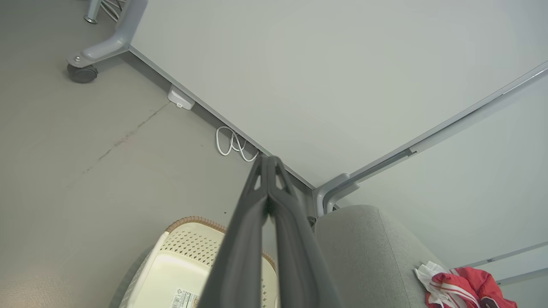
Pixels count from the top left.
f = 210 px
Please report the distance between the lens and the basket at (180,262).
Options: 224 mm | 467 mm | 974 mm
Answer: 467 mm
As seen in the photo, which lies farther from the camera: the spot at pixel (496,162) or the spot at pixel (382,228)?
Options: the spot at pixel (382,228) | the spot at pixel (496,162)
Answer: the spot at pixel (496,162)
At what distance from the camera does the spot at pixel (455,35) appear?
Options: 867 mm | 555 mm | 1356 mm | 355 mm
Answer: 555 mm
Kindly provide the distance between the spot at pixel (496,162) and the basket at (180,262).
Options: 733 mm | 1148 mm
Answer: 1148 mm
